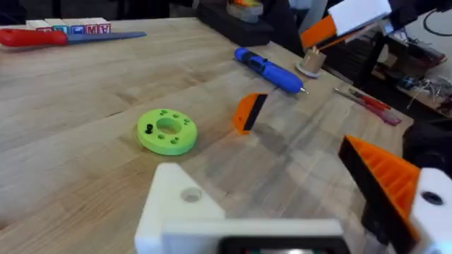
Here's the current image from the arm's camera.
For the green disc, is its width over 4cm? yes
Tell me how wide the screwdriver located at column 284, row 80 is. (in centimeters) About 4.2cm.
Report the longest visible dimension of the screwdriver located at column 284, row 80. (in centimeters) 22.4cm or so.
